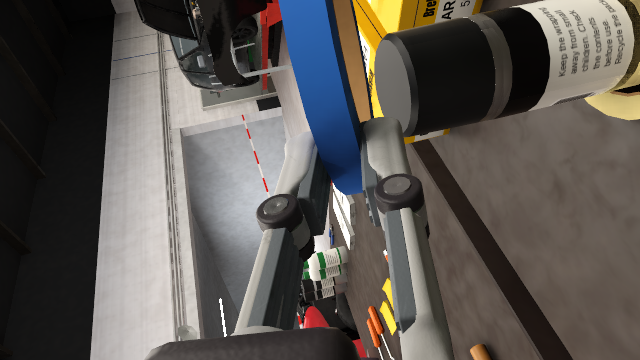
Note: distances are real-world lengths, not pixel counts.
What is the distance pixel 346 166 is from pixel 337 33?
0.040 m

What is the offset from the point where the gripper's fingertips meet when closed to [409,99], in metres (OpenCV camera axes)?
(0.041, -0.041, 0.099)

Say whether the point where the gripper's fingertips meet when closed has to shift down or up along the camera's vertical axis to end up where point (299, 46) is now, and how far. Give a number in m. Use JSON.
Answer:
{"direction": "up", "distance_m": 0.033}

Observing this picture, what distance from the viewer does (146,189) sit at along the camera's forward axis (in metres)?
9.453

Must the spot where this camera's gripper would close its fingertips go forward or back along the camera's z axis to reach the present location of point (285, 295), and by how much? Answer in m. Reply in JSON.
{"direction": "back", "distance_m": 0.036}

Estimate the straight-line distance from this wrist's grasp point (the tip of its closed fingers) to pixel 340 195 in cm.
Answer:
130.9

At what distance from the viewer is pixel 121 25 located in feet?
46.665

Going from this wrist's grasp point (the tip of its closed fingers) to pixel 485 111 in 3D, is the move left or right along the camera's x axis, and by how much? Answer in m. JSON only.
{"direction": "right", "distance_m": 0.088}

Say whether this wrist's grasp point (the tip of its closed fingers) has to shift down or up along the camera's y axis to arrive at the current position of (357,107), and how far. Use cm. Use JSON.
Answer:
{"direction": "up", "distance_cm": 3.1}

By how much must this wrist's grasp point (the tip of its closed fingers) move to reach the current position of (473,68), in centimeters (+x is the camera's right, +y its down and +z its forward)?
(7.5, -5.7, 9.6)

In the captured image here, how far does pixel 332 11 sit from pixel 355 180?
0.053 metres

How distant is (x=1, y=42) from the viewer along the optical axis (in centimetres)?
936.2

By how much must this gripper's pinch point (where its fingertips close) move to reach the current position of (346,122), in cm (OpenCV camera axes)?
(0.0, -1.4, -1.1)

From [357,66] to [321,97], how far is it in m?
0.091

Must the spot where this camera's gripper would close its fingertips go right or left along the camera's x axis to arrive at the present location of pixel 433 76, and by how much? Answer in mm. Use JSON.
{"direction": "right", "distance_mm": 52}

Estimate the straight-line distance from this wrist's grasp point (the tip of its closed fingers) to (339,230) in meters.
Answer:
1.638

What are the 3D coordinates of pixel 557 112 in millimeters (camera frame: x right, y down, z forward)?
(224, -64, 396)

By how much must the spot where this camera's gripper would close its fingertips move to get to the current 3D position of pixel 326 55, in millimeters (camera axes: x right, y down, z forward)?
(-6, -30, -19)

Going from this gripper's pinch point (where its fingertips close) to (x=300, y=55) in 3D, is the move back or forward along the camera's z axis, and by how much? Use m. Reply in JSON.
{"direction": "back", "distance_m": 0.018}

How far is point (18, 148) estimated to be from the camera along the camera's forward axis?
29.665 ft
